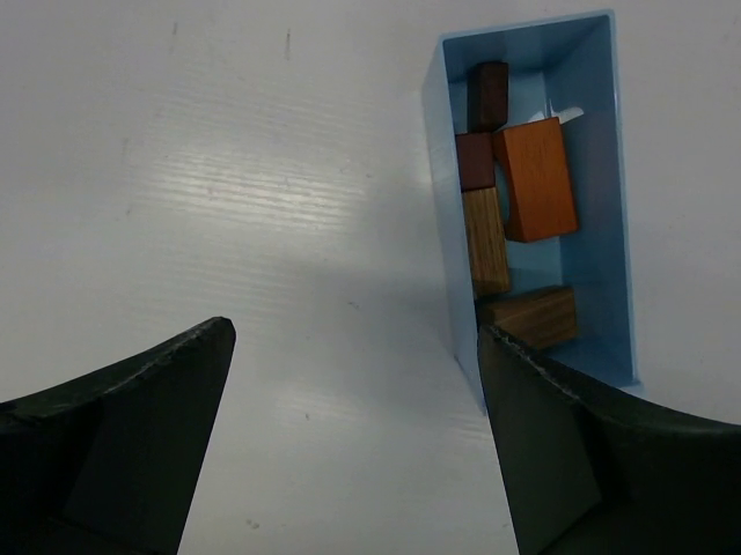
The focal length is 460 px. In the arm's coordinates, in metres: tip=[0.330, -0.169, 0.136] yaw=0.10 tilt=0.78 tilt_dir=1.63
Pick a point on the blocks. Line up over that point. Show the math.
Blocks: at (538, 179)
Spot straight below the gripper: (353, 287)
Error right in the picture ≈ 0.097 m
Error up in the picture ≈ 0.061 m
Picture right, in the arm's axes = (cos(yaw), sin(yaw)) = (cos(0.10), sin(0.10)) = (0.995, 0.100)
Picture up, in the arm's axes = (-sin(yaw), cos(yaw)) = (-0.100, 0.995)
Move = error right × picture right + error up × picture up = 0.097 × (0.995, 0.100) + 0.061 × (-0.100, 0.995) = (0.090, 0.070) m
Target = tip + move = (0.330, -0.169) + (0.090, 0.070) = (0.420, -0.099) m
Length of the move = √(0.090² + 0.070²) = 0.114 m
Lined up before the move (within 0.02 m)? 0.114 ≥ 0.02, so no
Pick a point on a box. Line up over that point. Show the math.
Box: at (434, 174)
Spot straight below the gripper: (353, 287)
Error right in the picture ≈ 0.047 m
Error up in the picture ≈ 0.067 m
Picture right, in the arm's axes = (cos(yaw), sin(yaw)) = (cos(0.10), sin(0.10)) = (0.995, 0.100)
Picture up, in the arm's axes = (-sin(yaw), cos(yaw)) = (-0.100, 0.995)
Move = error right × picture right + error up × picture up = 0.047 × (0.995, 0.100) + 0.067 × (-0.100, 0.995) = (0.040, 0.071) m
Target = tip + move = (0.330, -0.169) + (0.040, 0.071) = (0.370, -0.098) m
Length of the move = √(0.040² + 0.071²) = 0.081 m
Lined up before the move (within 0.02 m)? 0.081 ≥ 0.02, so no
